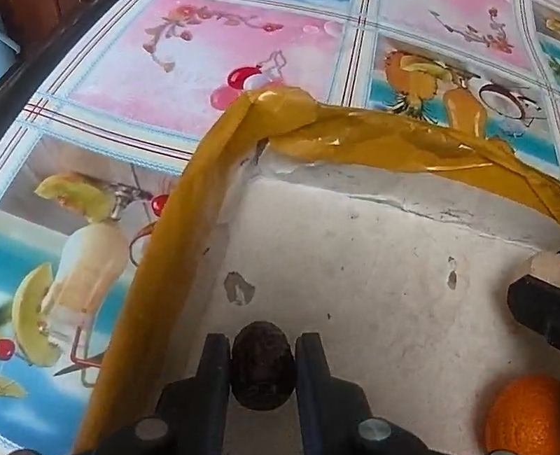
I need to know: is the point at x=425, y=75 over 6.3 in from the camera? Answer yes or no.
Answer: yes
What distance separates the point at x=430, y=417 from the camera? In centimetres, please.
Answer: 13.2 cm
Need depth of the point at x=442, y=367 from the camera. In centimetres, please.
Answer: 14.2 cm
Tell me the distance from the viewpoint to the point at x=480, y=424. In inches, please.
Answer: 5.2 in
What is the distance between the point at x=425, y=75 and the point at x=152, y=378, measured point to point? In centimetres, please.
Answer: 22.0 cm
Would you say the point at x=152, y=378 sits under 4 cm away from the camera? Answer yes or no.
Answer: no
